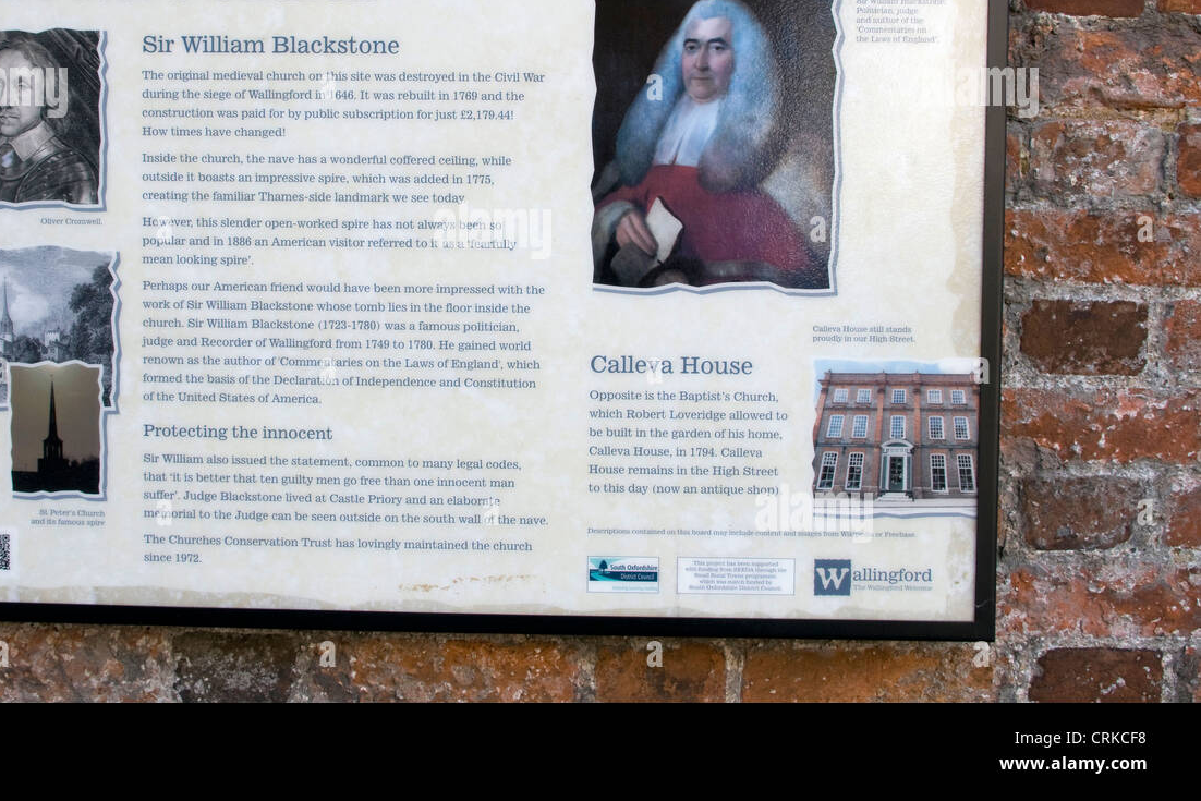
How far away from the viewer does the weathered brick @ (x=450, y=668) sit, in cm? Around 105.2 centimeters.
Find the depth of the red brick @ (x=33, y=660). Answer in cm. Estimated at 106.4 centimeters.
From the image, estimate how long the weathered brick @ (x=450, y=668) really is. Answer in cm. It comes to about 21.7 centimeters.
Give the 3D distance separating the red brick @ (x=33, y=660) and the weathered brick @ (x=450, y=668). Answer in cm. I'd say 34.4 centimeters.
